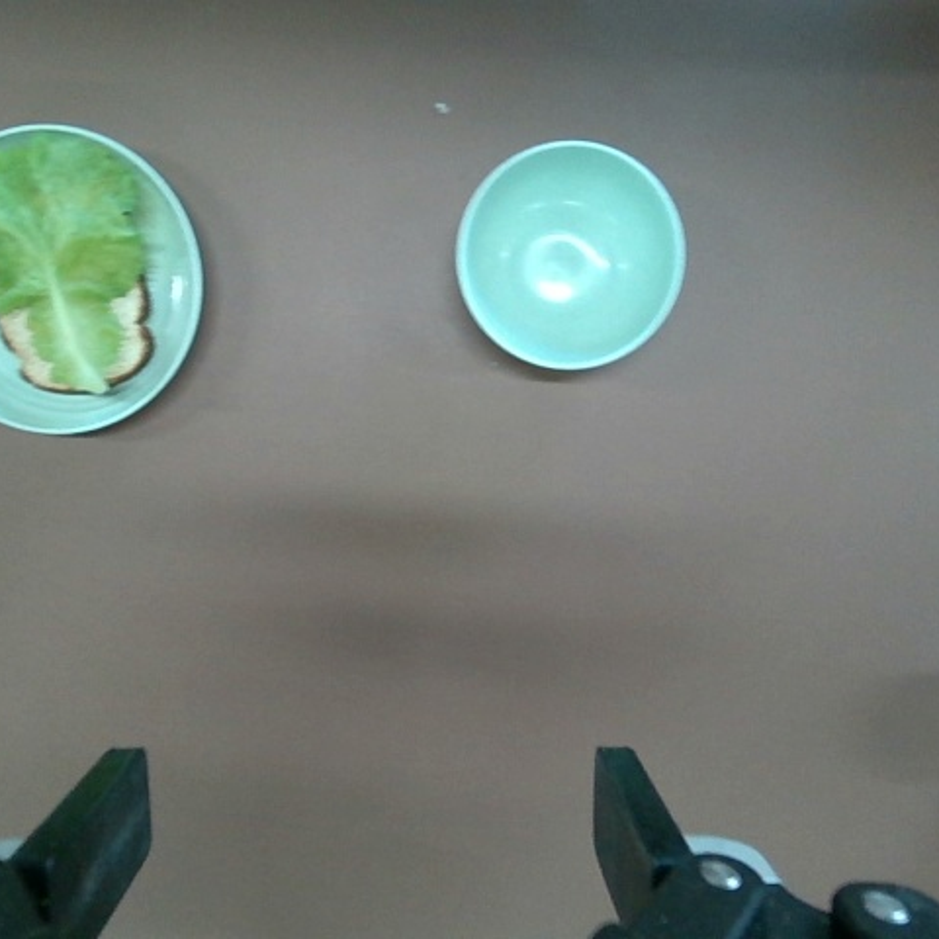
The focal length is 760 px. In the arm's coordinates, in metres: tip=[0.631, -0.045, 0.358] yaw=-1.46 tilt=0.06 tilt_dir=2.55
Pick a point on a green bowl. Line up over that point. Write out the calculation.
Green bowl: pixel (568, 259)
Going straight down, the gripper lands at: (427, 496)
Error right in the picture ≈ 0.094 m
Error up in the picture ≈ 0.156 m
Picture right, in the arm's axes = (cos(yaw), sin(yaw)) = (cos(-1.46), sin(-1.46)) = (0.111, -0.994)
Picture up, in the arm's axes = (-sin(yaw), cos(yaw)) = (0.994, 0.111)
Move = error right × picture right + error up × picture up = 0.094 × (0.111, -0.994) + 0.156 × (0.994, 0.111) = (0.165, -0.076) m
Target = tip + move = (0.631, -0.045) + (0.165, -0.076) = (0.796, -0.121) m
Length of the move = √(0.165² + (-0.076)²) = 0.182 m
Lined up before the move (within 0.02 m)? 0.182 ≥ 0.02, so no
